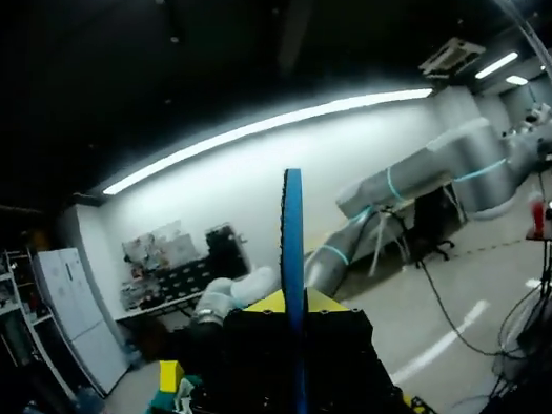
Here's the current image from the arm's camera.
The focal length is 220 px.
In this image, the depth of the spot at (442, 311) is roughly 133.5 cm.
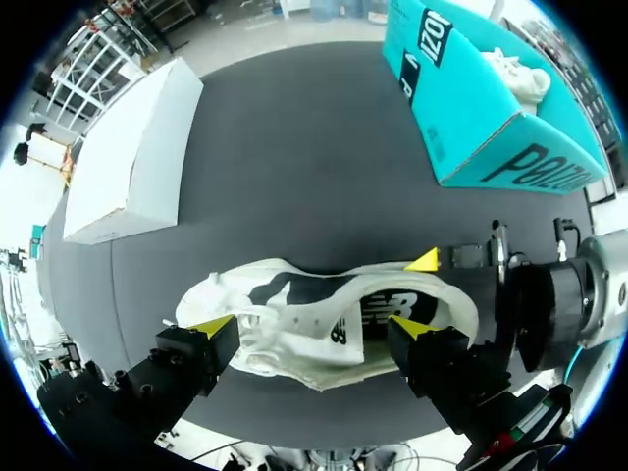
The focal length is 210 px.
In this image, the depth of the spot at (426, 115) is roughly 19.4 cm.
